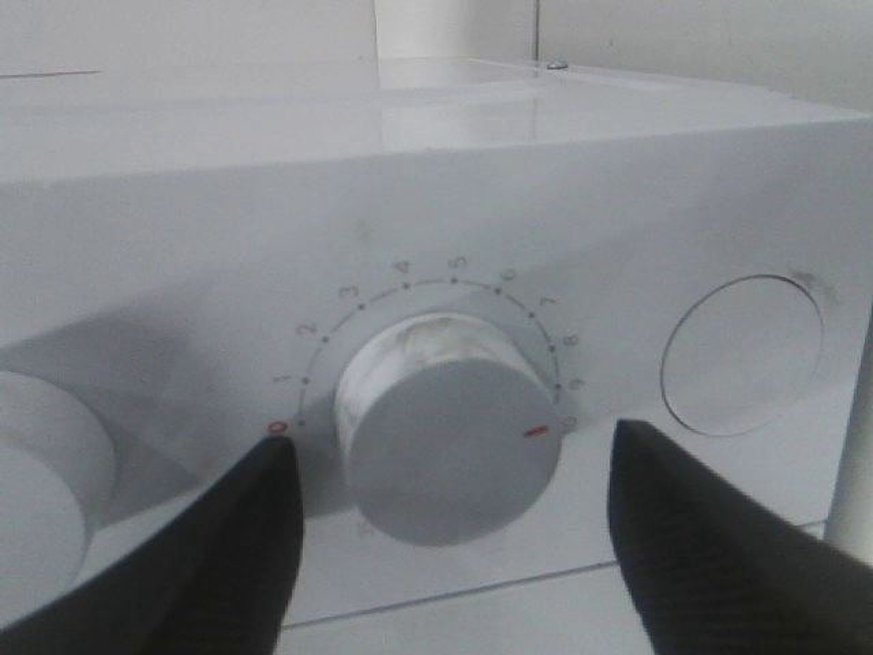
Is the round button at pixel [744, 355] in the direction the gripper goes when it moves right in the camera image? Yes.
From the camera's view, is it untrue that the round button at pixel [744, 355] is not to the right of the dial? Yes.
